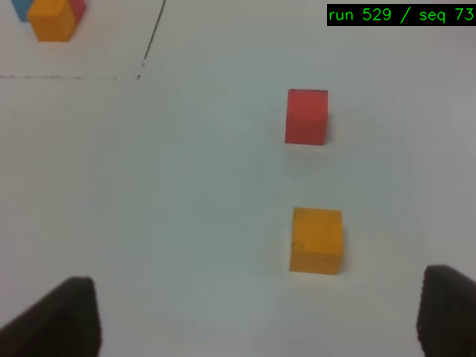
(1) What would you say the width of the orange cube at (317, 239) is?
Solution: Just about 0.040 m.
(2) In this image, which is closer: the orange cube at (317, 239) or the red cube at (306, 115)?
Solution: The orange cube is the nearer one.
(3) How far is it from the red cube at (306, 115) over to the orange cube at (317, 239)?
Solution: 0.137 m
